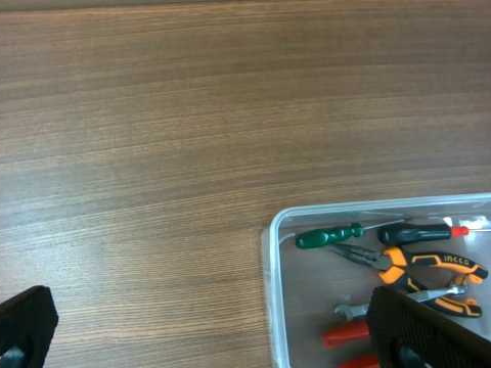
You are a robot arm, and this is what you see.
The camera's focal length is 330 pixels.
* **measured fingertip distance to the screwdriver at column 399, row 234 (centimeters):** 31.5
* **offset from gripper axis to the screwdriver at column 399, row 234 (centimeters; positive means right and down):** 19.2, 12.5
